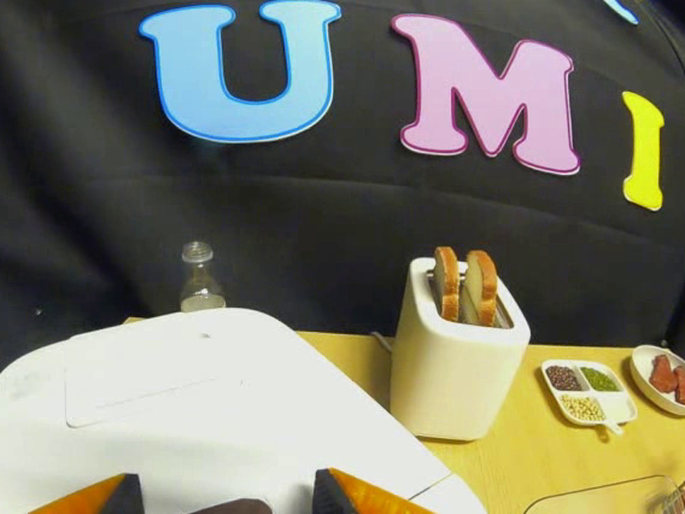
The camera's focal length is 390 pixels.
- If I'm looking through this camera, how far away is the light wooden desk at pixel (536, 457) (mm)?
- 353 millimetres.
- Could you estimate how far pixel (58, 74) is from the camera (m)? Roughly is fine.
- 0.49 metres.
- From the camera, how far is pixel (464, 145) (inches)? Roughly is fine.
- Maybe 24 inches.
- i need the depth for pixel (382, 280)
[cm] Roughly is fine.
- Estimated at 67 centimetres.
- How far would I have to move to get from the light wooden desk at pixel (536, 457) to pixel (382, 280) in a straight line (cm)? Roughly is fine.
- My estimate is 41 centimetres.
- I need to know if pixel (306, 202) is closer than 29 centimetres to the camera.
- no
